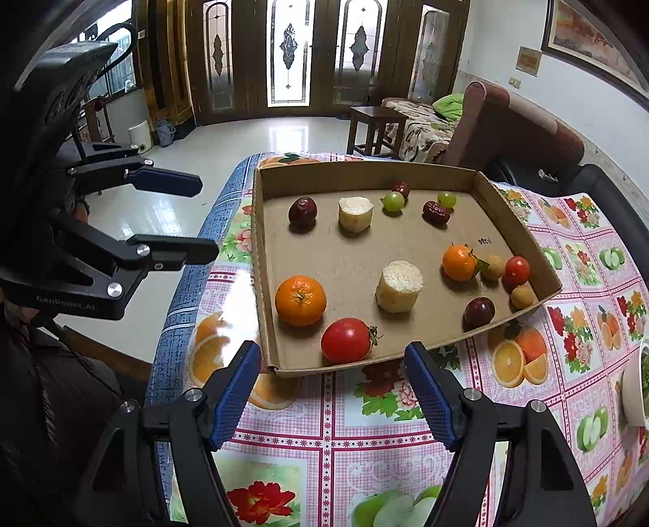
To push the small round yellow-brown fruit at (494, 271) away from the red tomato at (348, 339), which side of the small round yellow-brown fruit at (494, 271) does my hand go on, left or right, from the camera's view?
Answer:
Left.
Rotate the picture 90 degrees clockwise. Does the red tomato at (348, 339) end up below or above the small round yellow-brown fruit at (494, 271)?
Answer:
Above.
